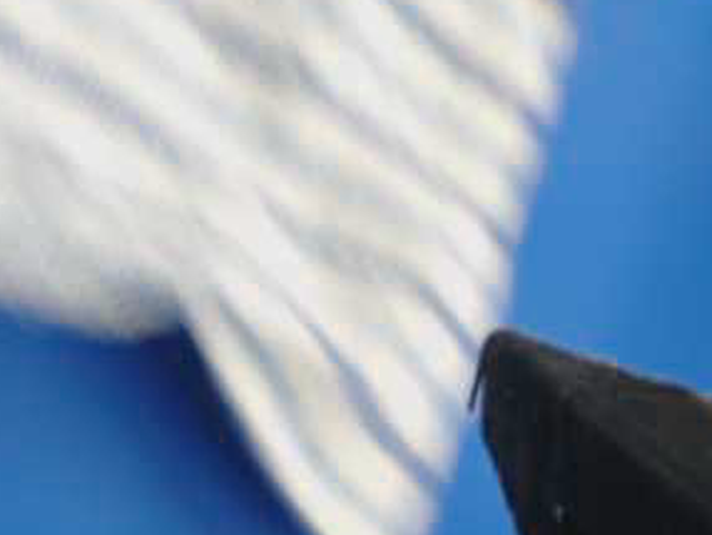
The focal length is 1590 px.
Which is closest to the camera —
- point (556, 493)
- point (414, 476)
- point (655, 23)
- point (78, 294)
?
point (556, 493)

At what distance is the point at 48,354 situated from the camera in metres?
0.255

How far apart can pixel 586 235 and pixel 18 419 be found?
0.140 m

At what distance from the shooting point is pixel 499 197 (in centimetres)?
32.1

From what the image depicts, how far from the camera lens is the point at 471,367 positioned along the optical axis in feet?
1.020

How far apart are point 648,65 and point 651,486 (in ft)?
0.823

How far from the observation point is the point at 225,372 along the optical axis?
0.264 m

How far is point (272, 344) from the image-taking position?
271 millimetres

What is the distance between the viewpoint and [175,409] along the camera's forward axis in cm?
27.0

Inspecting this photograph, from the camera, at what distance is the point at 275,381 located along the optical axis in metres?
0.272

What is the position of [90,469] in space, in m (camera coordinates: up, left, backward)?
(-0.033, 0.044, -0.258)

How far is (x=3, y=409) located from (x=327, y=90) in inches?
3.27

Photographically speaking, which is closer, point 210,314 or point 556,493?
point 556,493

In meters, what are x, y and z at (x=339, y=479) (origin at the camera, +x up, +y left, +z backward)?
(-0.038, 0.003, -0.285)

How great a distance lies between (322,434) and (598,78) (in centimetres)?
11.2

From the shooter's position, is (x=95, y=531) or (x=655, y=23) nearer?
(x=95, y=531)

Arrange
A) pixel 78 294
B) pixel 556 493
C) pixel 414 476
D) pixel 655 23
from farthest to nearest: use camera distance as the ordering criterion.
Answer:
pixel 655 23 → pixel 414 476 → pixel 78 294 → pixel 556 493

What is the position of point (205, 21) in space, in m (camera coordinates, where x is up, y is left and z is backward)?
(0.042, 0.026, -0.273)

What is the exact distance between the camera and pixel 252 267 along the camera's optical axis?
0.885ft

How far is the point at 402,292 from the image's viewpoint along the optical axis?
29.9 cm

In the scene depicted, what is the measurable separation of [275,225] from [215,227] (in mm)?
13

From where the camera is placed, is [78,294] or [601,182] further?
[601,182]

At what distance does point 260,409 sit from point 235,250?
0.090ft
